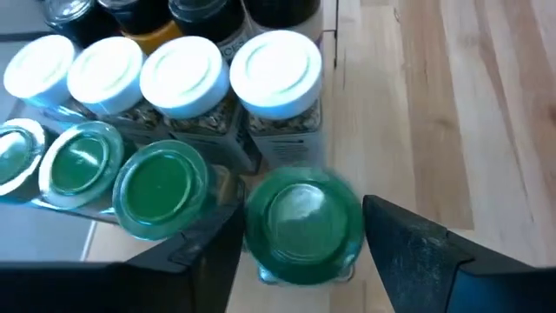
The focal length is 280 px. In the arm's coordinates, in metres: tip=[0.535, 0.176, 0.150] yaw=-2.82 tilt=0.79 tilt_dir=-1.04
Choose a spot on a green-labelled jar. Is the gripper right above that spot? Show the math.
Green-labelled jar: pixel (89, 151)
Where the gripper would land: (305, 208)
Gap right in the picture ≈ -0.102 m
Gap up in the picture ≈ 0.031 m
Picture right, in the arm's axes = (cos(yaw), sin(yaw)) = (cos(-2.82), sin(-2.82)) = (-0.949, -0.316)
Picture up, in the arm's axes = (-sin(yaw), cos(yaw)) = (0.316, -0.949)
Move = gap right · picture right + gap up · picture up = -0.102 · (-0.949, -0.316) + 0.031 · (0.316, -0.949) = (0.107, 0.003) m
Target = tip + move = (0.535, 0.176) + (0.107, 0.003) = (0.642, 0.179) m
Length of the move = √(0.107² + 0.003²) = 0.107 m
Lined up (within 0.02 m)? 0.107 ≥ 0.02, so no
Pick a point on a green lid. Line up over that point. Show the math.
Green lid: pixel (165, 181)
Where the gripper would land: (305, 208)
Gap right in the picture ≈ -0.059 m
Gap up in the picture ≈ 0.013 m
Picture right, in the arm's axes = (cos(yaw), sin(yaw)) = (cos(-2.82), sin(-2.82)) = (-0.949, -0.316)
Picture up, in the arm's axes = (-sin(yaw), cos(yaw)) = (0.316, -0.949)
Move = gap right · picture right + gap up · picture up = -0.059 · (-0.949, -0.316) + 0.013 · (0.316, -0.949) = (0.060, 0.006) m
Target = tip + move = (0.535, 0.176) + (0.060, 0.006) = (0.595, 0.182) m
Length of the move = √(0.060² + 0.006²) = 0.060 m
Lined up already (within 0.02 m)? 0.060 ≥ 0.02, so no
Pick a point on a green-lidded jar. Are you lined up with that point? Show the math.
Green-lidded jar: pixel (304, 218)
Where the gripper would land: (305, 208)
Gap right in the picture ≈ 0.000 m
Gap up in the picture ≈ -0.006 m
Picture right, in the arm's axes = (cos(yaw), sin(yaw)) = (cos(-2.82), sin(-2.82)) = (-0.949, -0.316)
Picture up, in the arm's axes = (-sin(yaw), cos(yaw)) = (0.316, -0.949)
Move = gap right · picture right + gap up · picture up = 0.000 · (-0.949, -0.316) + (-0.006) · (0.316, -0.949) = (-0.002, 0.006) m
Target = tip + move = (0.535, 0.176) + (-0.002, 0.006) = (0.533, 0.182) m
Length of the move = √((-0.002)² + 0.006²) = 0.006 m
Lined up (within 0.02 m)? 0.006 < 0.02, so yes
